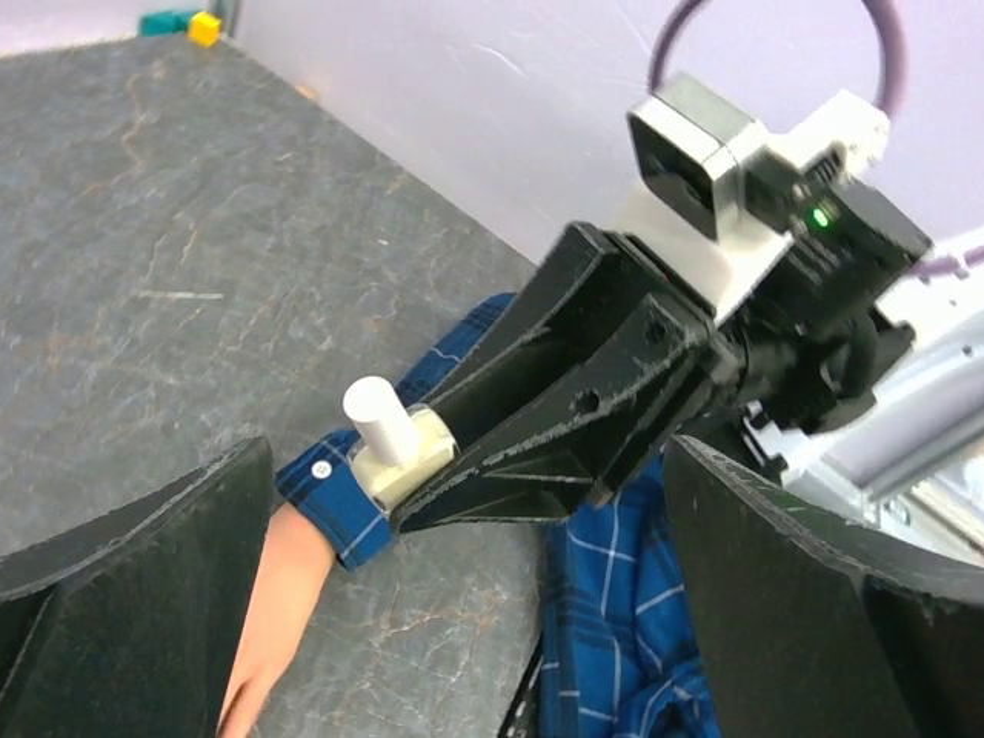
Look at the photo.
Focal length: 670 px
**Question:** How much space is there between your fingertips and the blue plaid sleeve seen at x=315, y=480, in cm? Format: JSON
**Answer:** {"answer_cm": 30.4}

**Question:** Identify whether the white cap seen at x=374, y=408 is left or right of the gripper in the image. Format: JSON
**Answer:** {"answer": "left"}

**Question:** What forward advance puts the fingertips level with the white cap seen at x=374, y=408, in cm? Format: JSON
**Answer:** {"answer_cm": 3.6}

